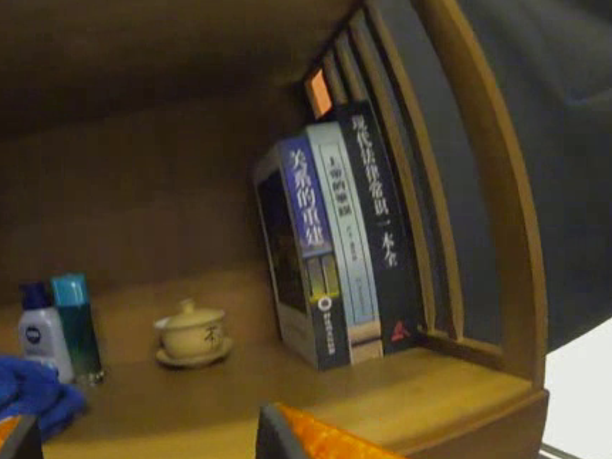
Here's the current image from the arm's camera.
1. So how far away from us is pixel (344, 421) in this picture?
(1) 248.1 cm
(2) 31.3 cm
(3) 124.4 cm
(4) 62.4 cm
2
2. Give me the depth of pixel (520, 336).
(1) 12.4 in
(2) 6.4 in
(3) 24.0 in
1
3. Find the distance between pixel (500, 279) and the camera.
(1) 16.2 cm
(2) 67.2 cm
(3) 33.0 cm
3
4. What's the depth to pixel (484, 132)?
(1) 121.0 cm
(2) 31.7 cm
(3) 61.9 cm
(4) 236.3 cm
2
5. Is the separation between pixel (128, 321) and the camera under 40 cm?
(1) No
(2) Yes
1
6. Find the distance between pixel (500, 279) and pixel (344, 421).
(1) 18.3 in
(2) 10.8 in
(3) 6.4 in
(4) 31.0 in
3
